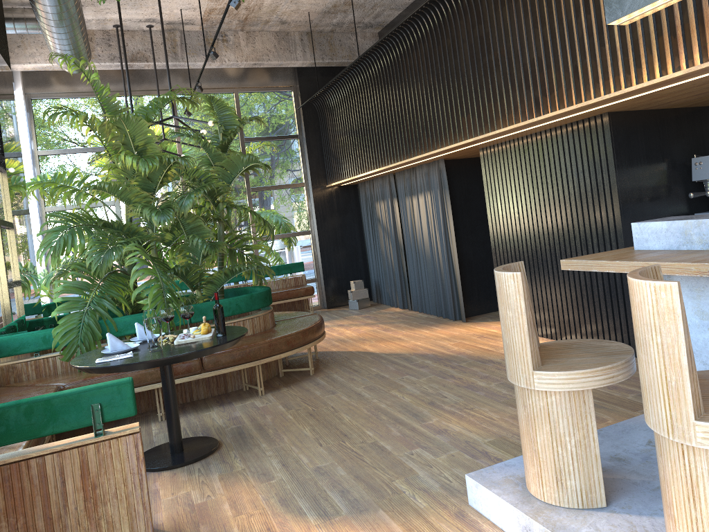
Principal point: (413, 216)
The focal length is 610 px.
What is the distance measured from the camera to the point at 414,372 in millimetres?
5476

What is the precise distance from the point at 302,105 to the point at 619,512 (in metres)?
8.17

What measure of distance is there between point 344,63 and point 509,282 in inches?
320

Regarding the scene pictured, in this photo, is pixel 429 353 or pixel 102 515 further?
pixel 429 353

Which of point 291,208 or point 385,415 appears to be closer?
point 385,415

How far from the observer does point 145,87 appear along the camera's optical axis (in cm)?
936

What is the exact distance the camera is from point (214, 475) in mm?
3676

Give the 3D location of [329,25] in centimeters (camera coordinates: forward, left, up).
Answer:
(952, 129, 295)

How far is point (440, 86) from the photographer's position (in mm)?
6507

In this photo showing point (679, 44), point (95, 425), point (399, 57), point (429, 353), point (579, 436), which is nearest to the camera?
point (579, 436)

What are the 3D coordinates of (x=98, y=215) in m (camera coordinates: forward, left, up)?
(9.10, 4.65, 0.03)

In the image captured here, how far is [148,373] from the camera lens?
191 inches

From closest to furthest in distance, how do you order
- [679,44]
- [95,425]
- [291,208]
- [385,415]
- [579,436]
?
1. [579,436]
2. [95,425]
3. [679,44]
4. [385,415]
5. [291,208]

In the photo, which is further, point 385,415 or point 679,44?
point 385,415

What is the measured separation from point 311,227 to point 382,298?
1724 millimetres

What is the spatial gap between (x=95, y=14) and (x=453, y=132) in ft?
16.6

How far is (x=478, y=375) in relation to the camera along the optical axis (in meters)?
5.10

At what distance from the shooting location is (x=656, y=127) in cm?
523

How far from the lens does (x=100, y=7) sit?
768 cm

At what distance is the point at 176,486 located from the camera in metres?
3.58

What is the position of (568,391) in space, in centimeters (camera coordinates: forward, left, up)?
(245, -62, -70)

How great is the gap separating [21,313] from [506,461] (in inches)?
166

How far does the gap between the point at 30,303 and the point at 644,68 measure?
17.4ft
